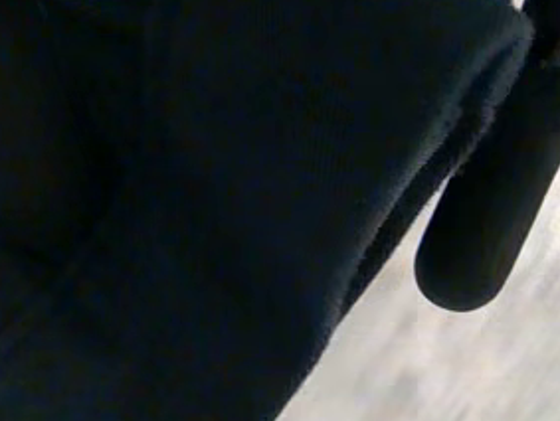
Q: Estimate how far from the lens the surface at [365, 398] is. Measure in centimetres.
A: Looks like 58.4 cm.
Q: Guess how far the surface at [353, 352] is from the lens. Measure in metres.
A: That's 0.594 m.
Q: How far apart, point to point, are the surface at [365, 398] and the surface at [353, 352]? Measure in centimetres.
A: Looks like 3.5 cm.
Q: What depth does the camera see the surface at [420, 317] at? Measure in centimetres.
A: That's 58.9 cm.
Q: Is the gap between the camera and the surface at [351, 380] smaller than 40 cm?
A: no
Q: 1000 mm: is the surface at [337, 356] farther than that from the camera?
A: no
